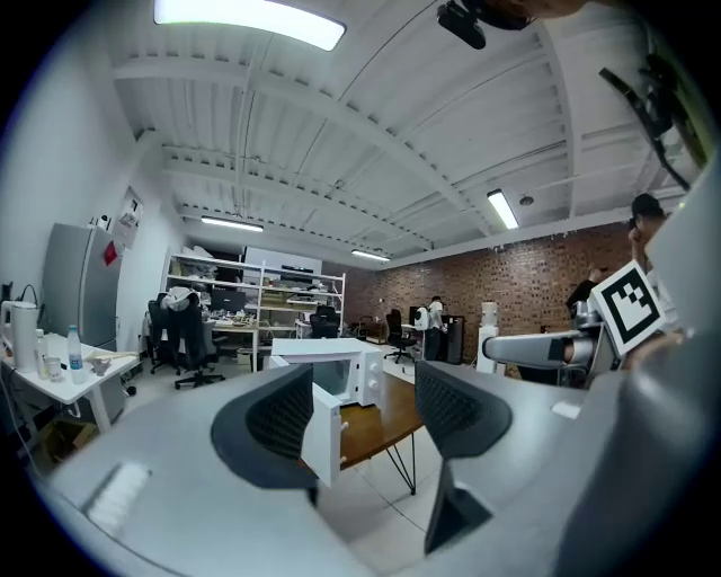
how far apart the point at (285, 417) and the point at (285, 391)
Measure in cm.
1.2
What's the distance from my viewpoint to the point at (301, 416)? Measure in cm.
6.8
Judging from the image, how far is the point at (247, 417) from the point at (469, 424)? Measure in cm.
7.7
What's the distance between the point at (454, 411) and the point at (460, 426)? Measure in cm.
0.6
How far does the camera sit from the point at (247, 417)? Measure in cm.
4.0
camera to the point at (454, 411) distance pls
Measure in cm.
5.5
